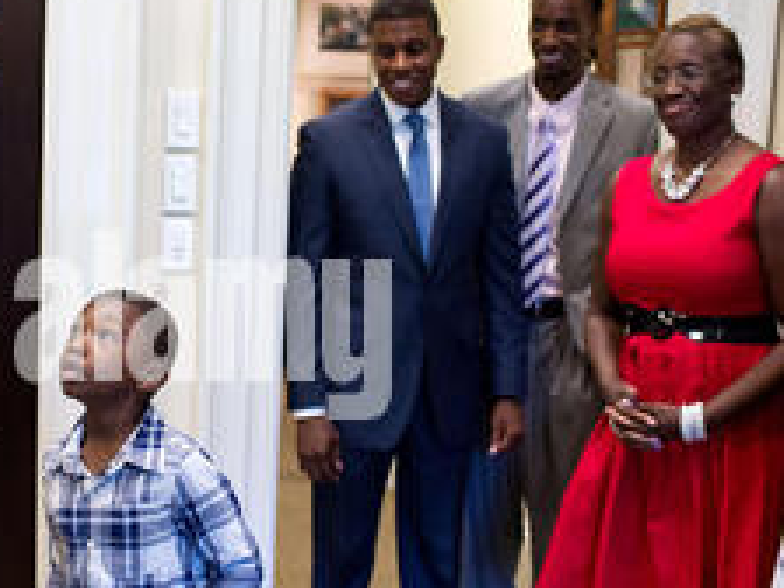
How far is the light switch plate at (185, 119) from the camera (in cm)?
283.0
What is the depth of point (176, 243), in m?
2.865
